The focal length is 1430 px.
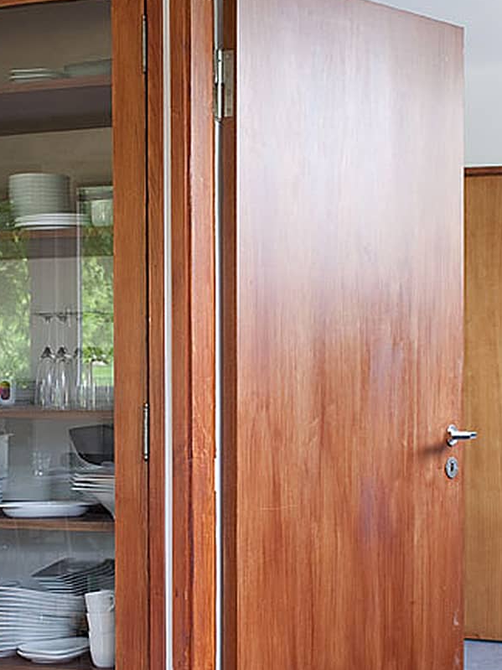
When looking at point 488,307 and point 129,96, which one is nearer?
point 129,96

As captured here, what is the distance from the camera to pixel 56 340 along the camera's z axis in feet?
9.88

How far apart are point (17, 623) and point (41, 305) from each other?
698 mm

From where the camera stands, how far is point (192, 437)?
2.88 meters

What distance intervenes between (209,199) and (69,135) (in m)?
0.33

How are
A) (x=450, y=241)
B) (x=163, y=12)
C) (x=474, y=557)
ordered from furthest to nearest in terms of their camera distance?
(x=474, y=557), (x=450, y=241), (x=163, y=12)

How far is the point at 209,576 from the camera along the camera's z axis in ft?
9.67

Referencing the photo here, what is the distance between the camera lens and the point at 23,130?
3.07 m

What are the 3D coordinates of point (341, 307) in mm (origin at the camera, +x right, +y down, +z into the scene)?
(205, -62, 3264)

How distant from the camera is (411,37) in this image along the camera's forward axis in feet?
11.5

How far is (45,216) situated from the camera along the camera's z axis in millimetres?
3034

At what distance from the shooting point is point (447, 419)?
355cm

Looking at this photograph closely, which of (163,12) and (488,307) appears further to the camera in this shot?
(488,307)

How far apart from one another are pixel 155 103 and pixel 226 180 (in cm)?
22

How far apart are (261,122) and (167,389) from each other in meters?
0.61

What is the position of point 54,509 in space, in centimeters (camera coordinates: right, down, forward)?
(-42, 37, 302)

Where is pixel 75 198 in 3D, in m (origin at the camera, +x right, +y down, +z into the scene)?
(-0.37, -0.28, 3.01)

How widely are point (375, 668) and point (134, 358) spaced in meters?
0.98

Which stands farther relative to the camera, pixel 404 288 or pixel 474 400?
pixel 474 400

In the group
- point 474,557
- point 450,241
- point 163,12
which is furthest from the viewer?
point 474,557

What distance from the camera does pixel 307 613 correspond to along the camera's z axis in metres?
3.15

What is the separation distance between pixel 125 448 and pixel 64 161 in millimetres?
614

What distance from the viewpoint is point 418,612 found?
136 inches
